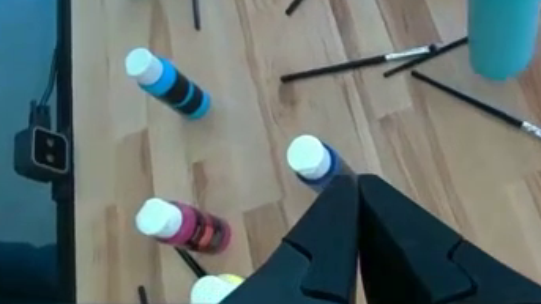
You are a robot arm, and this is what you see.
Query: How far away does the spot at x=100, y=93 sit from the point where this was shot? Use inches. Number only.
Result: 23.3
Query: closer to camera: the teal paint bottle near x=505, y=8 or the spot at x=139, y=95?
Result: teal paint bottle near x=505, y=8
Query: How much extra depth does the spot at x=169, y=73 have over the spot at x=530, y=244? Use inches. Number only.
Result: 3.7
